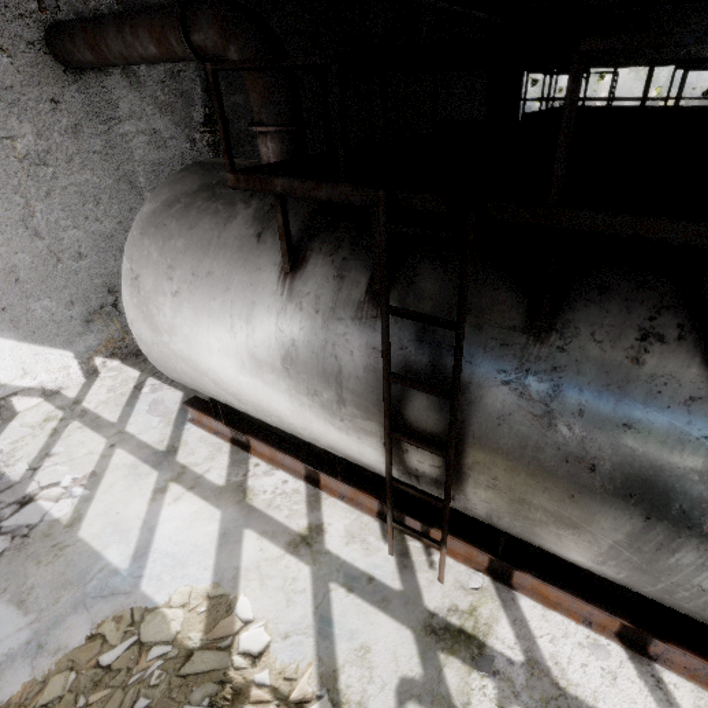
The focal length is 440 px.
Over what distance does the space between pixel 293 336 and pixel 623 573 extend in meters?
3.46

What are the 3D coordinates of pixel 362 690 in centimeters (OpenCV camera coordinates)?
(9, 300, 387)

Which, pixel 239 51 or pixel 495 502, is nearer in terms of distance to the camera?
pixel 495 502

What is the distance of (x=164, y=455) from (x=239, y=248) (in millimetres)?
3614

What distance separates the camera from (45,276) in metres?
7.66

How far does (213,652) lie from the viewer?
4.19m

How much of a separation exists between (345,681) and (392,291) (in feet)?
11.6

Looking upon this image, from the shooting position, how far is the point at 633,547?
299 centimetres

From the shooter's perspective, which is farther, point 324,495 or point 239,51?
point 324,495

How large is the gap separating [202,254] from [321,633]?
414 centimetres

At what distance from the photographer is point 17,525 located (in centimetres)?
578

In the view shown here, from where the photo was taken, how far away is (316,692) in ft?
12.8

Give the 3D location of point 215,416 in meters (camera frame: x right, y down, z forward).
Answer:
(-2.02, 0.92, 6.65)

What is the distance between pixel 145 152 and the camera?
27.6 feet

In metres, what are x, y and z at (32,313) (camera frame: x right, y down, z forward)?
(-5.25, -0.66, 7.64)

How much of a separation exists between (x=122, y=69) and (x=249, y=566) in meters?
8.16

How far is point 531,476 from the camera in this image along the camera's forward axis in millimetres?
3236

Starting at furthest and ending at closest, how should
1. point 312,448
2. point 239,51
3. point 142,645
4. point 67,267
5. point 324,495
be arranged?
point 67,267
point 312,448
point 324,495
point 239,51
point 142,645

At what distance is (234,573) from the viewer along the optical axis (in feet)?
16.3

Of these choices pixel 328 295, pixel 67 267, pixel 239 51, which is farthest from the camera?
pixel 67 267

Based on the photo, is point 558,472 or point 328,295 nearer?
point 558,472

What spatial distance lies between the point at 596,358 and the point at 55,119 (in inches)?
332

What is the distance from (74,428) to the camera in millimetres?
7378
